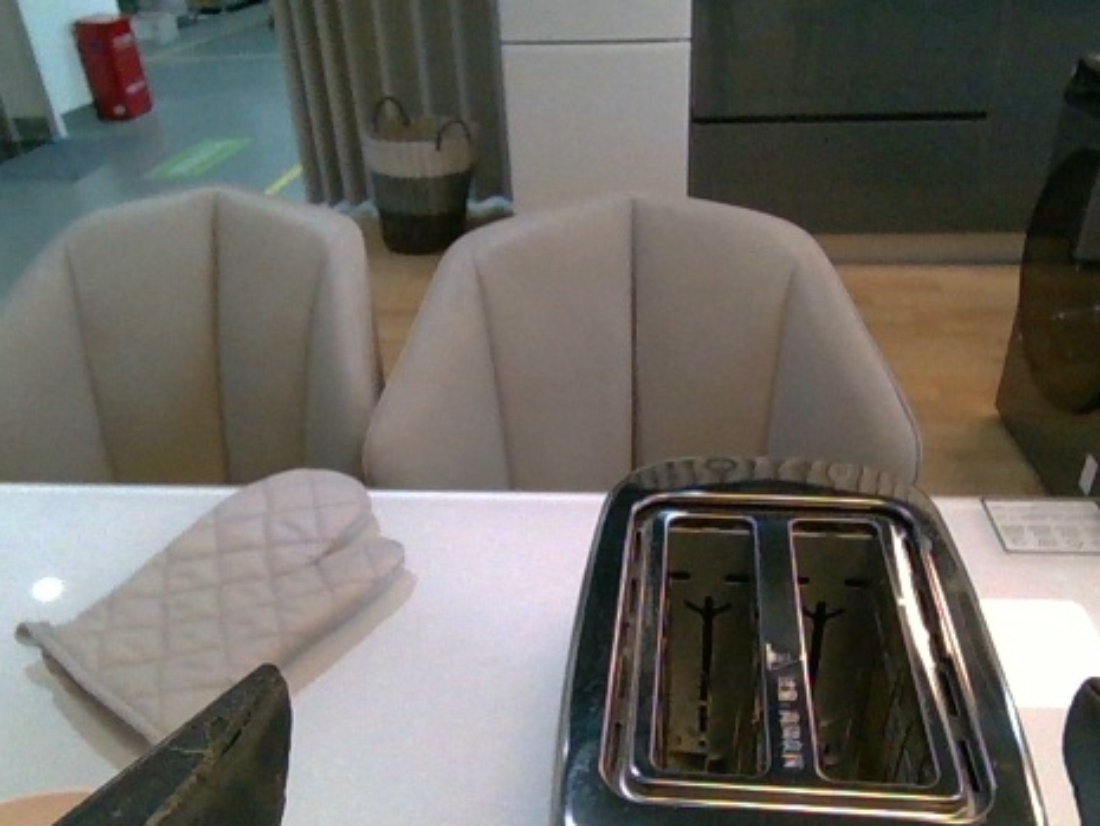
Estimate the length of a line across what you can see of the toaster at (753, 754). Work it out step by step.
Physical size ≈ 14.9 cm
Opposite edges: (559, 754), (1027, 754)
Apparent size = 1027 − 559 = 468 px
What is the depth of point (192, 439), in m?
1.021
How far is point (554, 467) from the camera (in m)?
0.921
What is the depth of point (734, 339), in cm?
88.7
